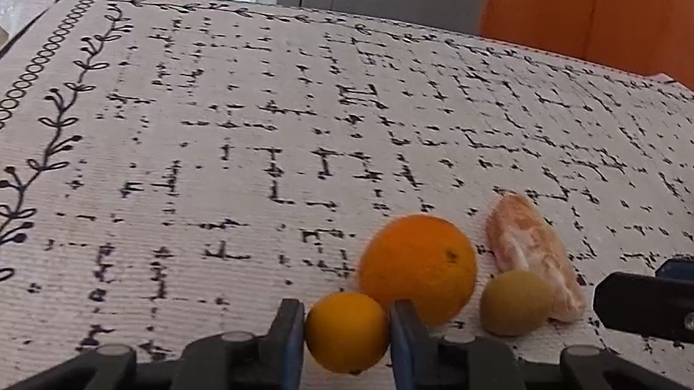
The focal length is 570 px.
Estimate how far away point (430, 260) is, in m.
0.18
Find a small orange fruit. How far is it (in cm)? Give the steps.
Location: (421, 260)
Endpoints: (368, 244), (473, 289)
Apparent size = √((473 − 368)² + (289 − 244)²) = 114 px
True size ≈ 4.0 cm
Distance from the camera = focal length × true size / apparent size = 570 × 4.0 / 114 = 20.0 cm
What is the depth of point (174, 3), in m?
0.41
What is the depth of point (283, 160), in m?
0.27
